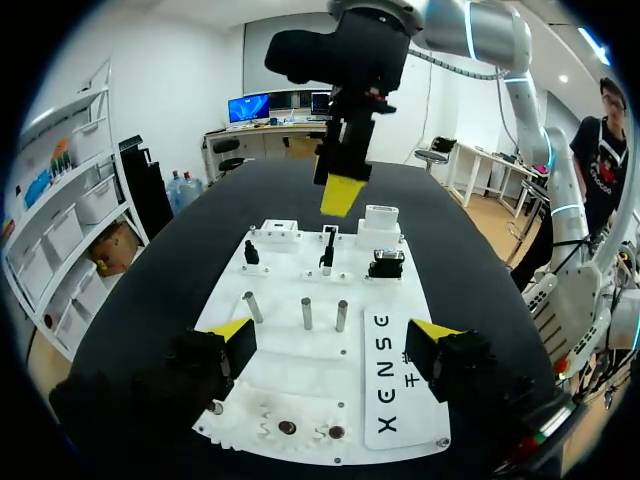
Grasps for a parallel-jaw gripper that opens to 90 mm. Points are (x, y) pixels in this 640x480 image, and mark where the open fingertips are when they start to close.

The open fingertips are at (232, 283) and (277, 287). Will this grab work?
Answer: No

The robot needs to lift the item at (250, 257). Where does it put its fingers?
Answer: [[234, 261], [274, 263]]

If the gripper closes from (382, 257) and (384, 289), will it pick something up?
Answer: Yes

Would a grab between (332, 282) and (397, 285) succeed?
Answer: No

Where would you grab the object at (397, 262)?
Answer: [[353, 274], [411, 269]]

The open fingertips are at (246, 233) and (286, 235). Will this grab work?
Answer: No

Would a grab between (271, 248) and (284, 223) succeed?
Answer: Yes

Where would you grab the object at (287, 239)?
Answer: [[257, 233], [306, 235]]

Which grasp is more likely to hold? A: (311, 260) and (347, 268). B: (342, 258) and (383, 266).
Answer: A

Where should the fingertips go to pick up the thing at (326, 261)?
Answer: [[308, 280], [349, 246]]

